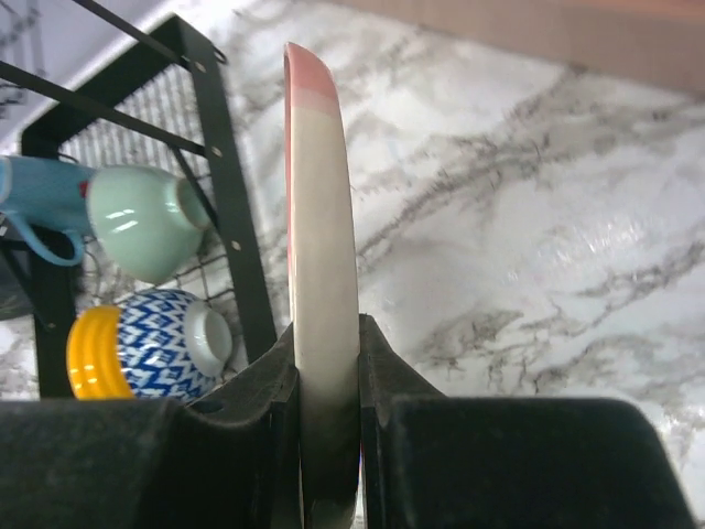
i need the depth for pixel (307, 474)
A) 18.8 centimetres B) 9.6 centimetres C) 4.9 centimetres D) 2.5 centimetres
B) 9.6 centimetres
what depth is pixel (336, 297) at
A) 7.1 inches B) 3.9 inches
B) 3.9 inches
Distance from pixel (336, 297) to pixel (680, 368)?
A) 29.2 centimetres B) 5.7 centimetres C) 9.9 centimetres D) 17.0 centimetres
A) 29.2 centimetres
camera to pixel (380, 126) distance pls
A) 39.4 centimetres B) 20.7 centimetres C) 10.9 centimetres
A) 39.4 centimetres
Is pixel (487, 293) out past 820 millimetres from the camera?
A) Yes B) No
B) No
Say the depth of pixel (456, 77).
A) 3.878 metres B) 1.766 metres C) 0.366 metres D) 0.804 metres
C) 0.366 metres
